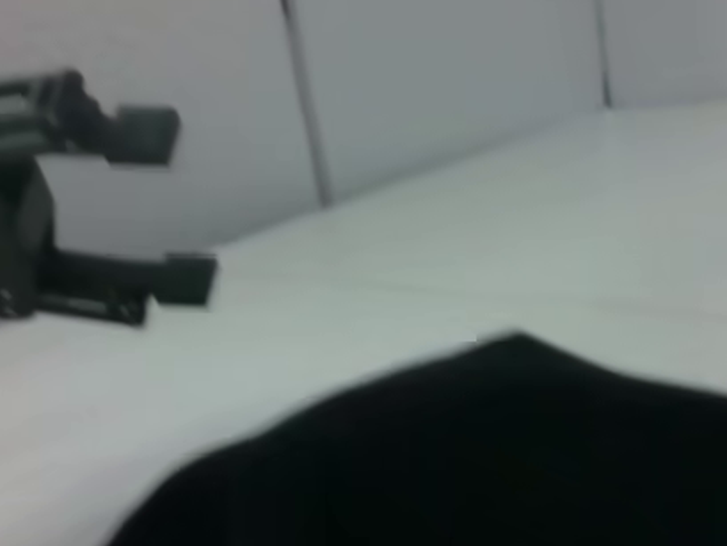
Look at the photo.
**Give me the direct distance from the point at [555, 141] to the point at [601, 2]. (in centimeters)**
19.3 centimeters

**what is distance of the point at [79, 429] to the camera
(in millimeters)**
534 millimeters

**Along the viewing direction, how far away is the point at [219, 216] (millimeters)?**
979 millimeters

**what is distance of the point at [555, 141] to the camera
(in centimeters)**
110.5 centimeters

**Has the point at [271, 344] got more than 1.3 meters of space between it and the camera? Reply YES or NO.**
NO

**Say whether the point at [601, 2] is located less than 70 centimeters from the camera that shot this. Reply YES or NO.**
NO

